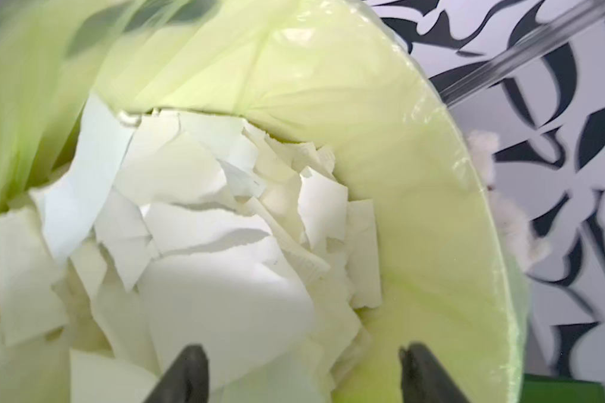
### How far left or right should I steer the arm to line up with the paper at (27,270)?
0.122 meters to the left.

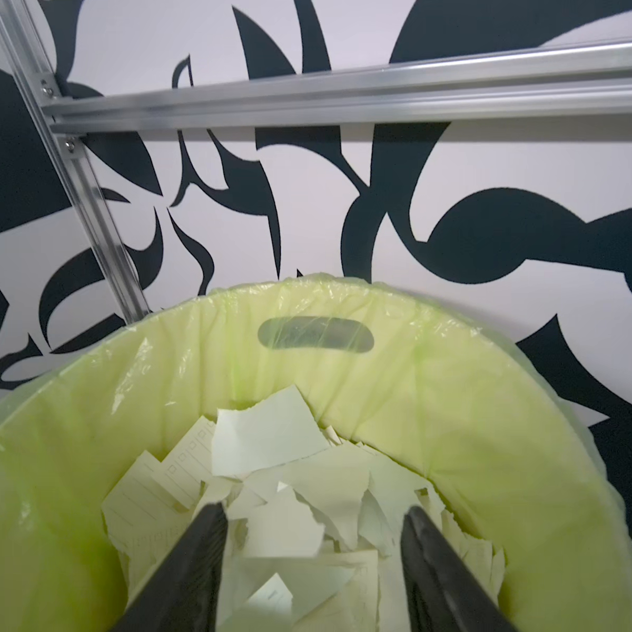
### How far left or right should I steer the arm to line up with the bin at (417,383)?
0.062 meters to the right.

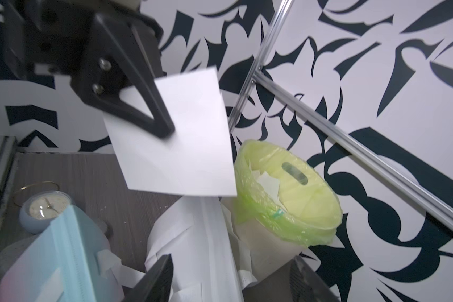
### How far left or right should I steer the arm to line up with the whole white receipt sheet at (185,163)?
0.042 meters to the left.

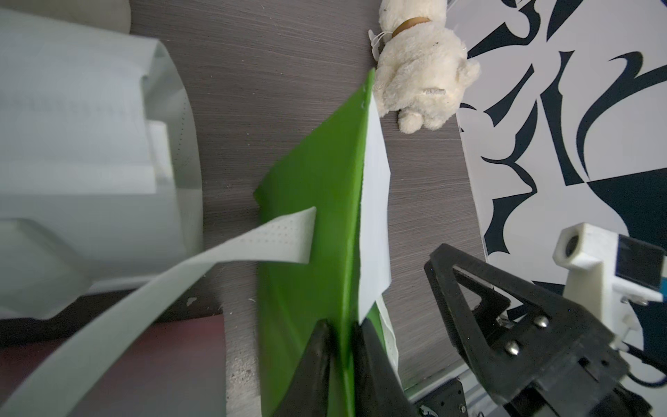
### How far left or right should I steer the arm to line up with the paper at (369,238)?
0.013 meters to the right.

